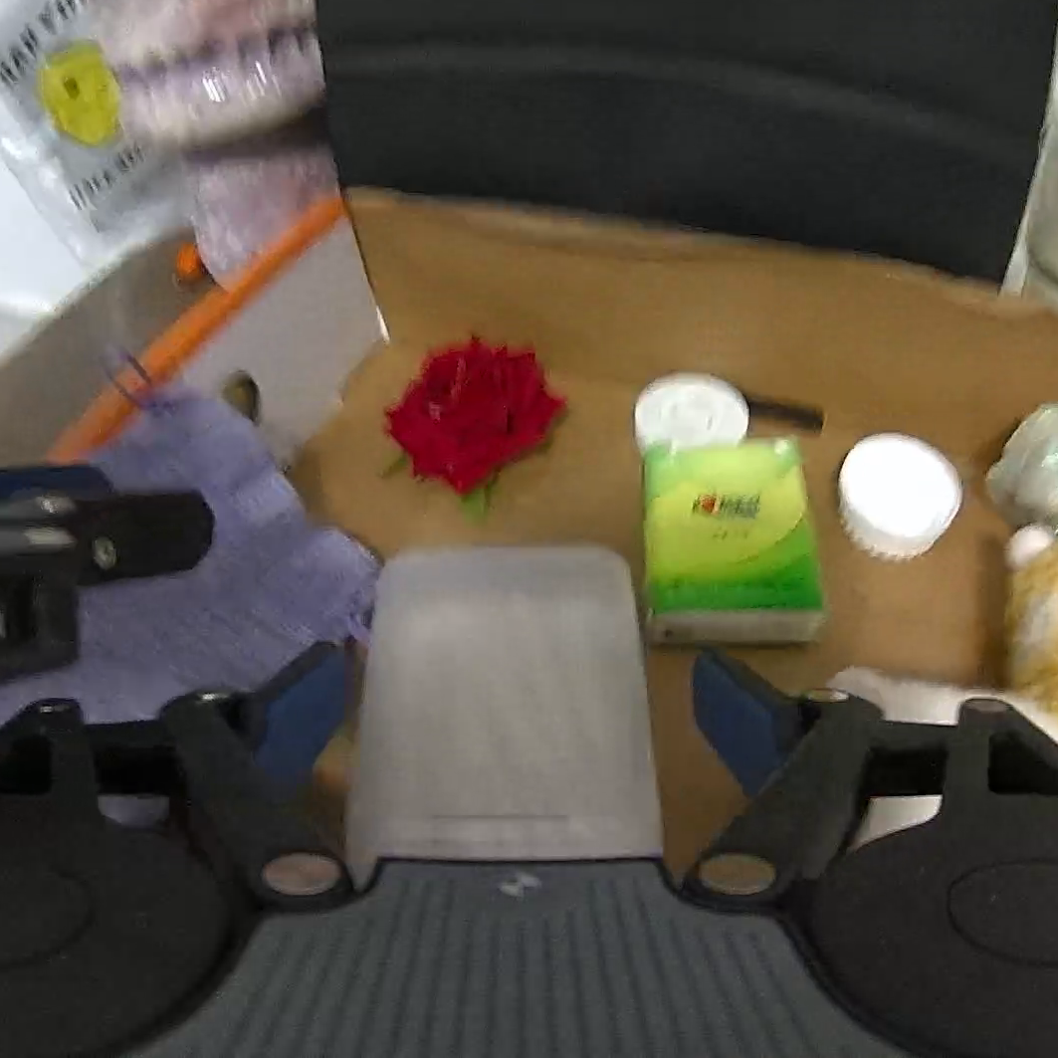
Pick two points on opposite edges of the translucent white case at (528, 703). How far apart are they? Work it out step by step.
Real span ≈ 6.4 cm
Edges: (359, 719), (646, 693)
Apparent span = √((646 − 359)² + (719 − 693)²) = 288 px
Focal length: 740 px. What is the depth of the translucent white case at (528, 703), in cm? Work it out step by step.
Distance from the camera = focal length × real span ÷ apparent span = 740 × 6.4 ÷ 288 = 16.4 cm
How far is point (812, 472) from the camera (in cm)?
24.6
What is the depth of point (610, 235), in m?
0.243
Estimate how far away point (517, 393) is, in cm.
24.5
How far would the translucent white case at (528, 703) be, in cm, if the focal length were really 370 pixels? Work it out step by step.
Distance from the camera = focal length × real span ÷ apparent span = 370 × 6.4 ÷ 288 = 8.2 cm
